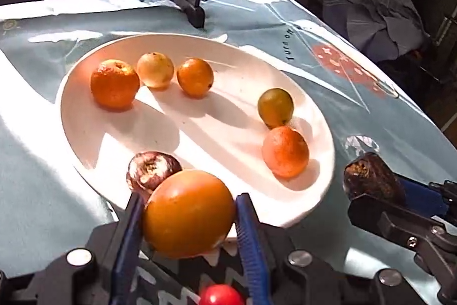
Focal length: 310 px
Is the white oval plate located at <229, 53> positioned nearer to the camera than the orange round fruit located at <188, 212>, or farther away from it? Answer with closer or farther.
farther
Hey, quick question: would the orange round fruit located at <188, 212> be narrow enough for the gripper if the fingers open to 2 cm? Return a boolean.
false
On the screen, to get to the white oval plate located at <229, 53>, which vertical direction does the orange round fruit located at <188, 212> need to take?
up
